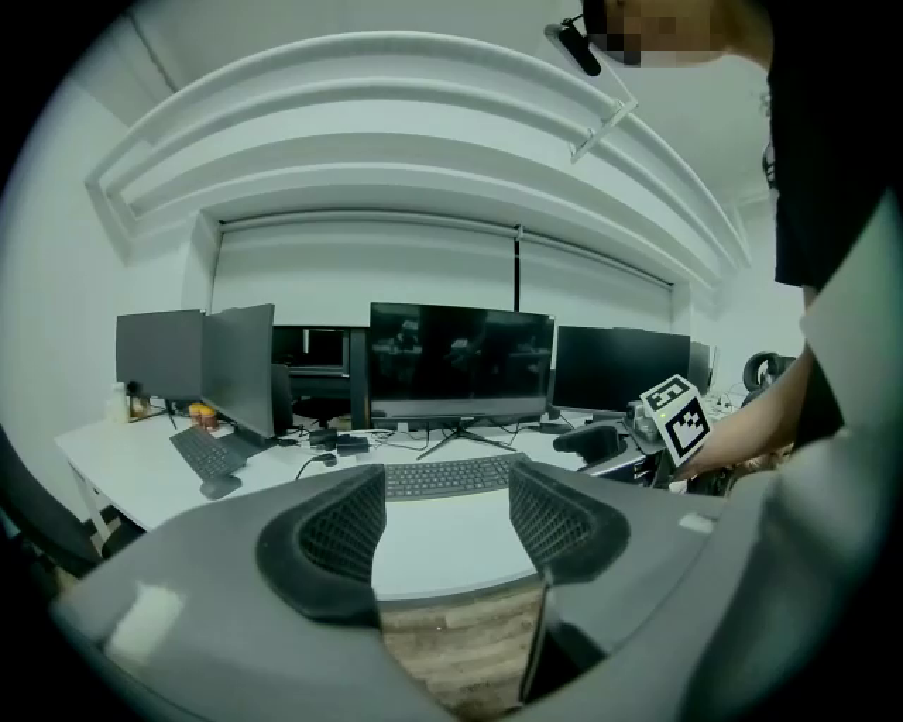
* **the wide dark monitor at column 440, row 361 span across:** 0.354m
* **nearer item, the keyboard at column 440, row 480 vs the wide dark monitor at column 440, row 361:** the keyboard
